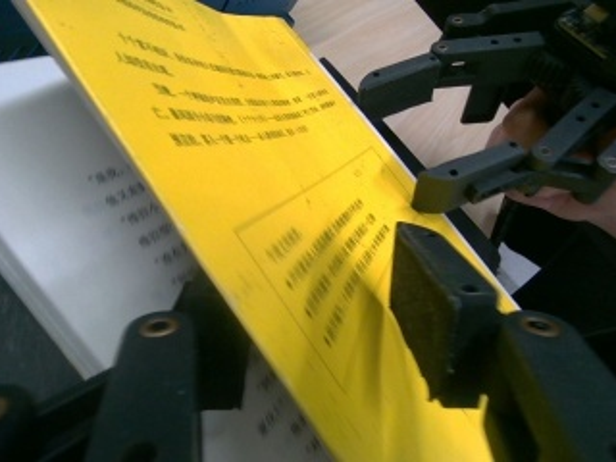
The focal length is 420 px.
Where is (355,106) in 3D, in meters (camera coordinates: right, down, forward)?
(0.023, -0.060, 0.204)

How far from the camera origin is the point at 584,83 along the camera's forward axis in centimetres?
18.8

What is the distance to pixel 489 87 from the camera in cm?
22.3

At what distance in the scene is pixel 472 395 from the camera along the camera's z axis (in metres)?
0.076

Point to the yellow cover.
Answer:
(262,174)

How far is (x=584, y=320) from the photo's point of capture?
418 mm

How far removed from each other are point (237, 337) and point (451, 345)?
0.036 meters

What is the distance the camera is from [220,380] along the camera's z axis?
0.069 metres

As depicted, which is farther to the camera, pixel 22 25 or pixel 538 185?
pixel 538 185

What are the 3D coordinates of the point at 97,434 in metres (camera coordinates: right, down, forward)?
(-0.023, 0.022, 0.044)

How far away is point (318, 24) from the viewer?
31.8cm

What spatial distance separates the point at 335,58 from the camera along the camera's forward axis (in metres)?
0.310

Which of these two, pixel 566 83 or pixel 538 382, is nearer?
pixel 538 382

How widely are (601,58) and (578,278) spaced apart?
0.941 ft

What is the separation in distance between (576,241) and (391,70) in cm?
31.4

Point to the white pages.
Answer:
(22, 193)

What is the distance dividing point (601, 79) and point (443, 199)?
91 millimetres

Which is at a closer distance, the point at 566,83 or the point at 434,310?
the point at 434,310

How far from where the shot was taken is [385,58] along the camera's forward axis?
36.2 cm
